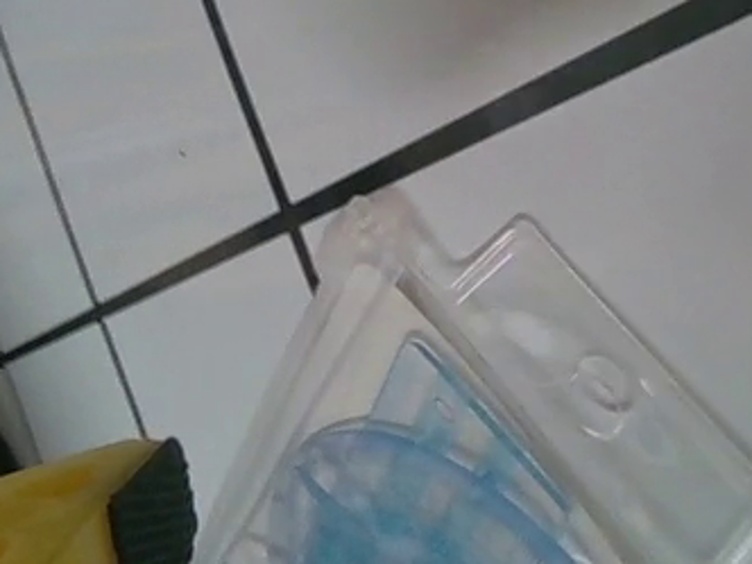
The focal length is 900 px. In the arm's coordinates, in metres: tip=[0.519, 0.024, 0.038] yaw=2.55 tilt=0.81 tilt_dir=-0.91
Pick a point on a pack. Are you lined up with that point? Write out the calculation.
Pack: at (483, 508)
Where the gripper would land if it went straight down: (613, 399)
Gap right in the picture ≈ -0.022 m
Gap up in the picture ≈ -0.025 m
Picture right, in the arm's axes = (cos(yaw), sin(yaw)) = (cos(2.55), sin(2.55)) = (-0.830, 0.558)
Picture up, in the arm's axes = (-sin(yaw), cos(yaw)) = (-0.558, -0.830)
Move = gap right · picture right + gap up · picture up = -0.022 · (-0.830, 0.558) + (-0.025) · (-0.558, -0.830) = (0.032, 0.008) m
Goal = tip + move = (0.519, 0.024) + (0.032, 0.008) = (0.551, 0.032) m
Length of the move = √(0.032² + 0.008²) = 0.033 m
Lined up (within 0.02 m)? 0.033 ≥ 0.02, so no
